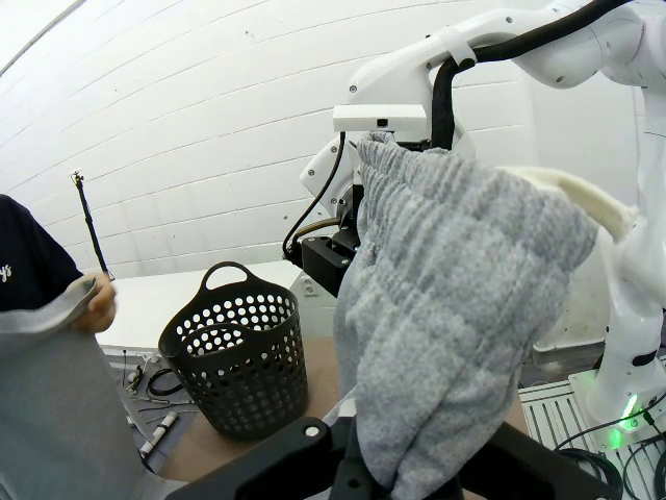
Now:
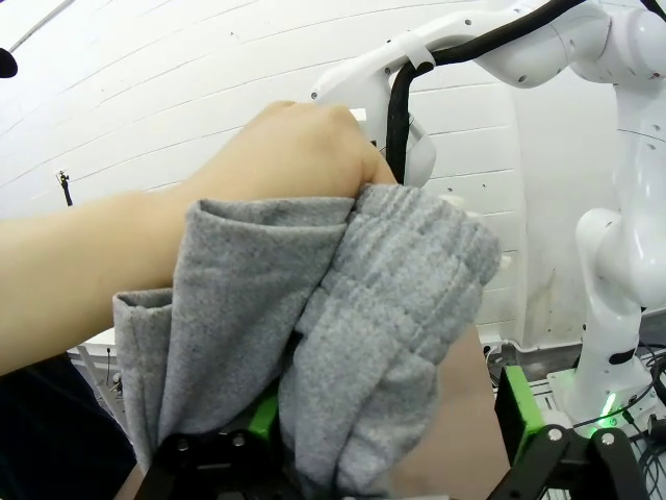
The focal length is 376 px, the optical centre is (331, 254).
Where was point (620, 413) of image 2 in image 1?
[641, 414]
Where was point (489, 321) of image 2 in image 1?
hidden
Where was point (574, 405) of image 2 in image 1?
[596, 406]
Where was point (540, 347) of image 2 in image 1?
[557, 346]
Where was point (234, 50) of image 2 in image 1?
[249, 49]
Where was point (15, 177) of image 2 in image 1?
[27, 178]
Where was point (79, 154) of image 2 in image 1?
[93, 155]
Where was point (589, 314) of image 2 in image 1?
[612, 316]
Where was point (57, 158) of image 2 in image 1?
[69, 160]
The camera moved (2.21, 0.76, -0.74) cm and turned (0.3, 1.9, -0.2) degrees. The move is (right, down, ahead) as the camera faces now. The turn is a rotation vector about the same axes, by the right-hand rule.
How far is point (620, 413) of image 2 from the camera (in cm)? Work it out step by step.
Same point in image 1: (641, 414)
Lens distortion: too large to triangulate
Depth by eye ≈ 50.3 cm
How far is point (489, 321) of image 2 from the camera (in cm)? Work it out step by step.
Same point in image 1: hidden, so can't triangulate
Depth by eye ≈ 178.7 cm
